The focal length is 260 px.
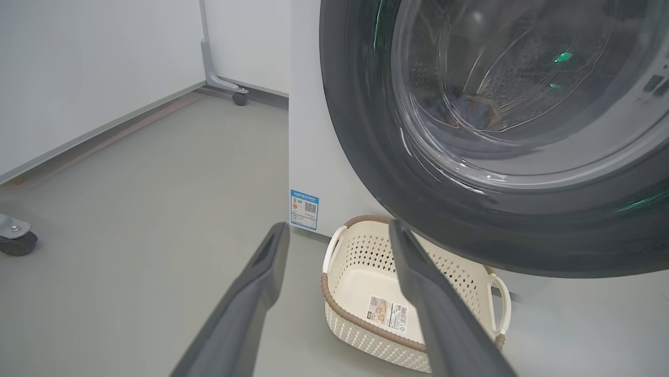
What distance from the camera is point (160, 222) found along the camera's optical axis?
59.9 cm

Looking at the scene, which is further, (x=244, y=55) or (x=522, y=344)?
(x=244, y=55)

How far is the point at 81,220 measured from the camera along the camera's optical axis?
577 mm

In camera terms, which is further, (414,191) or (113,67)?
(113,67)

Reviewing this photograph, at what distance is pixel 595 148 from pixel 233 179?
2.533 ft

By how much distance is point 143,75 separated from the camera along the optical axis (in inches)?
33.47

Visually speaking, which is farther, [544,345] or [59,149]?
[59,149]

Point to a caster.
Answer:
(15, 237)

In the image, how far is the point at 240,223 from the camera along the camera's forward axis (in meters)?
0.62

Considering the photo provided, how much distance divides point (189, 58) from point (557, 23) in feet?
3.73

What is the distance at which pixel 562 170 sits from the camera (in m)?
0.35

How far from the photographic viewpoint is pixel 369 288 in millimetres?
518

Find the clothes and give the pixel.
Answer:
(475, 109)

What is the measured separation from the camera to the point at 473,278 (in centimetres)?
44.9

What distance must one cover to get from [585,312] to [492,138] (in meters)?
0.51

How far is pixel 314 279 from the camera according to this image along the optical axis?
20.80 inches

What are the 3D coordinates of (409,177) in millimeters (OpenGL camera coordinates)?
(114, 8, -384)

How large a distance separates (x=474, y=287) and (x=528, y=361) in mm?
185

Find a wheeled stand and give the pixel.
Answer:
(240, 97)

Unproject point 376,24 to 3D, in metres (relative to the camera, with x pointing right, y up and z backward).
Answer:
(0.050, 0.187, -0.294)
